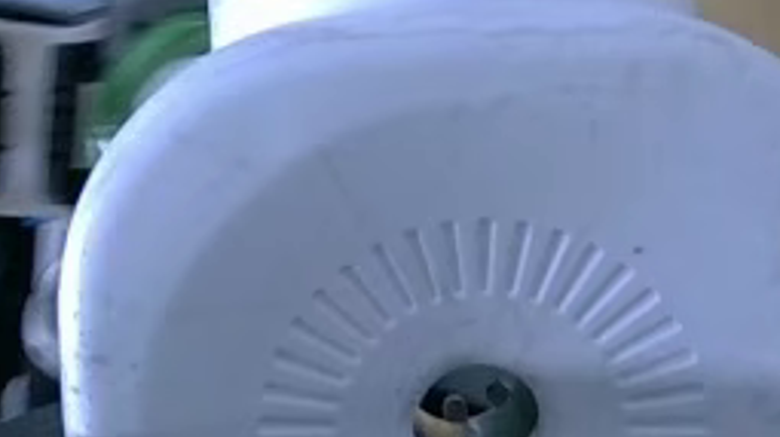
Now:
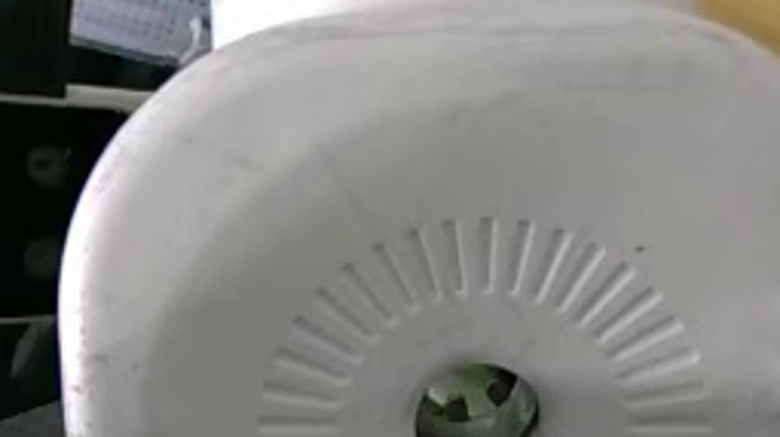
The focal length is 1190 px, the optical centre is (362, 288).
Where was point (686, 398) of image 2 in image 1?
moved
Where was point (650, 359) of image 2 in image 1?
moved
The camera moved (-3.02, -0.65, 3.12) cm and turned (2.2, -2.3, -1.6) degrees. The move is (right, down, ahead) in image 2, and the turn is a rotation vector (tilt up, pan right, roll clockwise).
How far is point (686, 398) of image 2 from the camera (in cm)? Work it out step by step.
Match in image 1: it moved, so can't triangulate
Estimated depth ≈ 7.7 cm
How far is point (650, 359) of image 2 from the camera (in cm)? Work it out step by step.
Match in image 1: it moved, so can't triangulate
Estimated depth ≈ 7.6 cm
